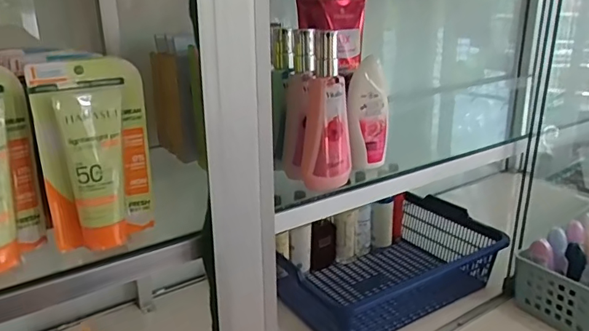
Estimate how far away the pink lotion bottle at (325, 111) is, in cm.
50.5
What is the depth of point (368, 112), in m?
0.54
